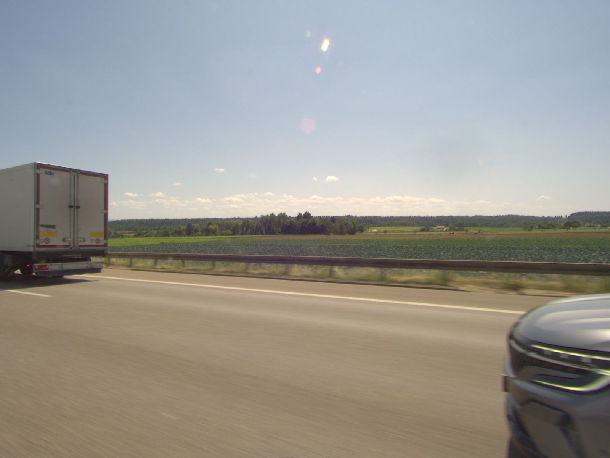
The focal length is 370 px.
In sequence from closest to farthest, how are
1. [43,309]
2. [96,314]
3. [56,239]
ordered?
[96,314] → [43,309] → [56,239]

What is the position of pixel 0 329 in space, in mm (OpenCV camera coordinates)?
(-5339, 1686, 6270)

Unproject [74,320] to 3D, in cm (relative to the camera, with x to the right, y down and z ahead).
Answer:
(-448, 170, 703)

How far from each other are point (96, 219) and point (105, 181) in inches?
54.3

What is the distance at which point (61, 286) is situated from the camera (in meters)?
12.2

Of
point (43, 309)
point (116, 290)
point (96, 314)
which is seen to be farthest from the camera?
point (116, 290)

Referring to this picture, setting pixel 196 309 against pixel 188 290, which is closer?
pixel 196 309

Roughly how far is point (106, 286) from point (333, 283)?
25.2 feet

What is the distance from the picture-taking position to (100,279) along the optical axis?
14705 mm

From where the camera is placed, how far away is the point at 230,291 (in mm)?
11209

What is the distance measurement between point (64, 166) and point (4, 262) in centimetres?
473

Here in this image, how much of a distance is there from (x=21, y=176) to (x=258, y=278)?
9070 mm

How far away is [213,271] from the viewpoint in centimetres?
1616

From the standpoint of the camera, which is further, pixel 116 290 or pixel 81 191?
pixel 81 191

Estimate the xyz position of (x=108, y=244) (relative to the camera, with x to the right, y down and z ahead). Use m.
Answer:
(-7.14, 0.53, 13.19)

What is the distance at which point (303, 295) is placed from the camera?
10496 mm

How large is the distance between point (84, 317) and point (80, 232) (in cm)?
614

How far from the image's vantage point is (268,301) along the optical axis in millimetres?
9343

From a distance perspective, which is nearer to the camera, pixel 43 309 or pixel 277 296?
pixel 43 309

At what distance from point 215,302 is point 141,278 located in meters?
7.36

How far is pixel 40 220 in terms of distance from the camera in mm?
11923

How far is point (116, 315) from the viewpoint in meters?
7.51

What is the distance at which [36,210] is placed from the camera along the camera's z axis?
12.0 metres
